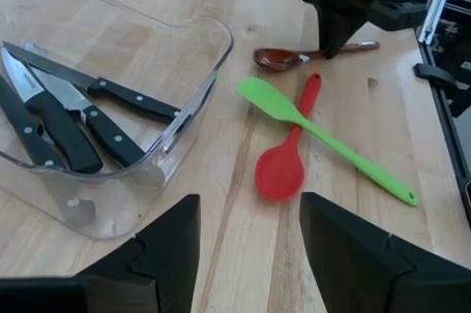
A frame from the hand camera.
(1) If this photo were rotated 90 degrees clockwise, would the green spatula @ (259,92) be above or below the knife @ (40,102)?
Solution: Below
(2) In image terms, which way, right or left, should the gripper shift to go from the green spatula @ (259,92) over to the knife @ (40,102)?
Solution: Left
